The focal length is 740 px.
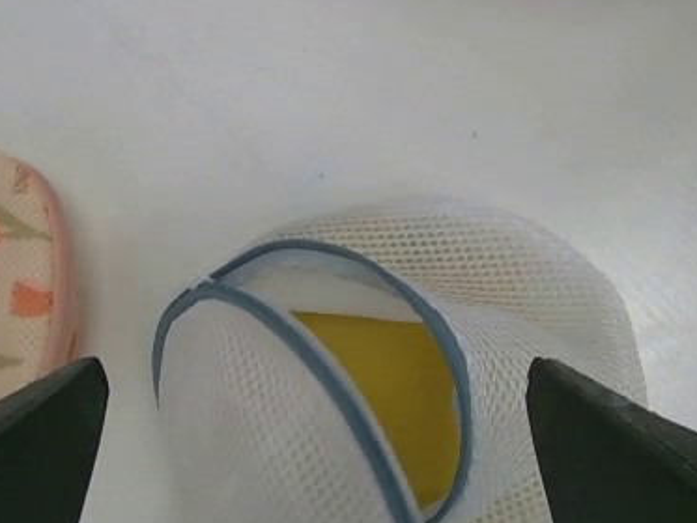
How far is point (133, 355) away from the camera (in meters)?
0.358

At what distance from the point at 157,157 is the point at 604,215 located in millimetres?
225

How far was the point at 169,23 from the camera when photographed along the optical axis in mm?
406

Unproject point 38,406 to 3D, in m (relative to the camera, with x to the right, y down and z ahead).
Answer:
(-0.049, 0.023, 0.112)

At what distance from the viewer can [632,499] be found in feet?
0.327

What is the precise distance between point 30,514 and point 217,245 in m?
0.263

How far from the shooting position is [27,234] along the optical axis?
1.093 feet

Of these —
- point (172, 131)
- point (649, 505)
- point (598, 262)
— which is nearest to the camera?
point (649, 505)

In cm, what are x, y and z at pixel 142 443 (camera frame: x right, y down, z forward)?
(-9.9, 8.8, 34.6)

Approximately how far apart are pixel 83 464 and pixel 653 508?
0.098 m

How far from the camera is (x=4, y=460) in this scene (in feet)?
0.328

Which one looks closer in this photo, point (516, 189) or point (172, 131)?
point (516, 189)

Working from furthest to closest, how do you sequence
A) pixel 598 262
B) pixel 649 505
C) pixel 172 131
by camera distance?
pixel 172 131 > pixel 598 262 > pixel 649 505

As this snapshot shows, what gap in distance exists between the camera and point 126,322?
36.3 cm

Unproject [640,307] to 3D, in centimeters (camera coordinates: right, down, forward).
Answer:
(12.9, 2.1, 33.0)

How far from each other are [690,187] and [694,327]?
0.065 metres

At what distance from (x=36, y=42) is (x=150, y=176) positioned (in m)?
0.114

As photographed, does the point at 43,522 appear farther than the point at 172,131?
No

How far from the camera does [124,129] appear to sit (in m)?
0.392

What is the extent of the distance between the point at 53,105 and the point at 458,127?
0.222 m

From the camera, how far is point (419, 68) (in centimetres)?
37.6

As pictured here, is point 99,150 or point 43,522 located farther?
point 99,150

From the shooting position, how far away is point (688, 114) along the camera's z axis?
0.349m
